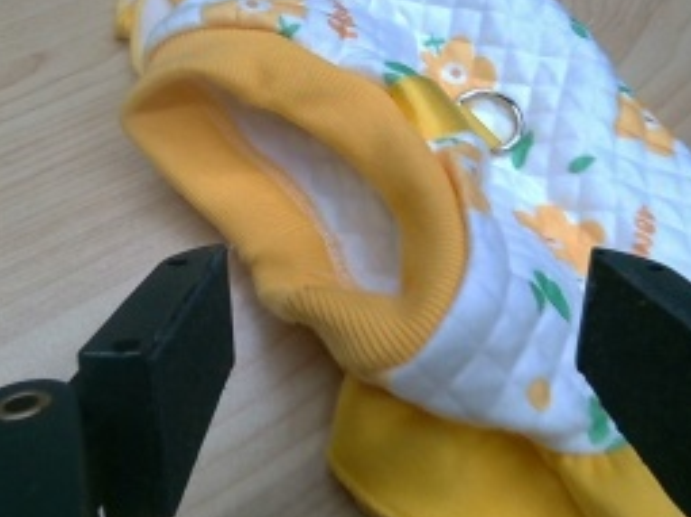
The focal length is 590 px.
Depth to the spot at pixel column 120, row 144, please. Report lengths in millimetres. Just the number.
186
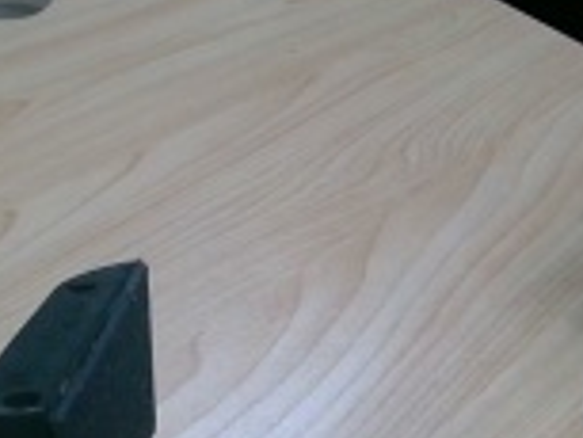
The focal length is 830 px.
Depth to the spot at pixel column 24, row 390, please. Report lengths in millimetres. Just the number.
72
